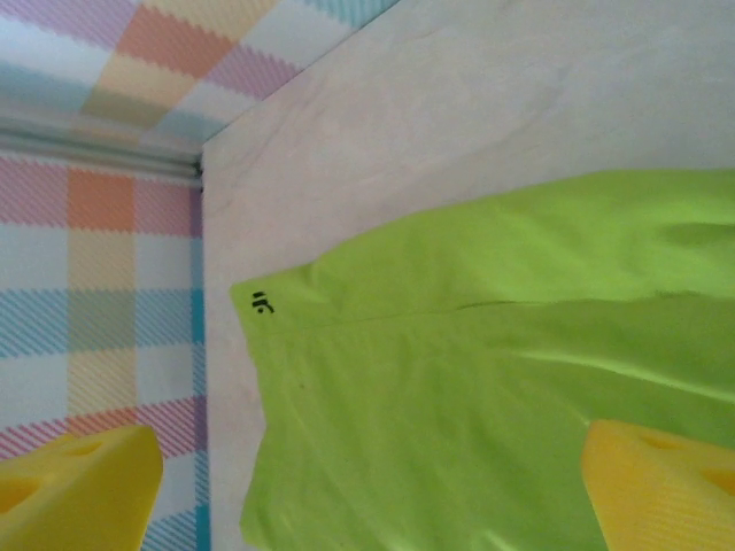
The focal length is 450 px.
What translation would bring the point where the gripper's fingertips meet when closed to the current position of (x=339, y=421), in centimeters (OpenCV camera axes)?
(-2.1, 8.9, 29.3)

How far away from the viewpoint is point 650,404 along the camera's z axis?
0.20 metres

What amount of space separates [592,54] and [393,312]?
21.0 cm

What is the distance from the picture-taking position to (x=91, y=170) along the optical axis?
654mm

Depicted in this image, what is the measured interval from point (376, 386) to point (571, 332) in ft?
0.56

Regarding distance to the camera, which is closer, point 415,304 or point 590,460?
point 590,460

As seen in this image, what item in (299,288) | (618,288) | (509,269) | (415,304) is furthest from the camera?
(299,288)

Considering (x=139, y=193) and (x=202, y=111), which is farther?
(x=139, y=193)

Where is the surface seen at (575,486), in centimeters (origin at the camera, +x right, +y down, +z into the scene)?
(10.9, 10.6, 22.7)

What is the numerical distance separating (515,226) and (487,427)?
126 mm

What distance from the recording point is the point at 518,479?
0.839 ft

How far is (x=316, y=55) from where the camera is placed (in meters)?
0.45

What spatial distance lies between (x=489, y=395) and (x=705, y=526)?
22.1cm

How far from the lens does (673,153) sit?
0.23 metres

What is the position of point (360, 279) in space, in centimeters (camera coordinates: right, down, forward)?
(-0.2, 0.2, 36.6)

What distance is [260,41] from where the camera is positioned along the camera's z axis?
0.43m

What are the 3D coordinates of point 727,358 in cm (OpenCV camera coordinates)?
(14.8, 3.3, 18.1)

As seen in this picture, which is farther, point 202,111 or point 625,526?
point 202,111

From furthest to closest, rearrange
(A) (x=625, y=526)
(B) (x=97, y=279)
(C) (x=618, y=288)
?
(B) (x=97, y=279)
(C) (x=618, y=288)
(A) (x=625, y=526)

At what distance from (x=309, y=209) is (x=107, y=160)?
38.8 centimetres

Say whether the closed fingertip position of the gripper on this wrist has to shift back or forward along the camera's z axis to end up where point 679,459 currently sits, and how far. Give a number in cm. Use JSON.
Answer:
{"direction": "back", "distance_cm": 2.1}

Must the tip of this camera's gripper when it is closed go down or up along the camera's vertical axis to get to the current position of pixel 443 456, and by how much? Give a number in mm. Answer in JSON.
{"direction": "down", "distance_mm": 85}

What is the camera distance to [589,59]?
0.26 meters

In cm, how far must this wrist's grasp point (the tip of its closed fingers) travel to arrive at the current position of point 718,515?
5.7

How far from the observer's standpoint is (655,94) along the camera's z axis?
236mm

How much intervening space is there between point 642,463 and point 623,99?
0.777 feet

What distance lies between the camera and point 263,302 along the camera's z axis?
478 mm
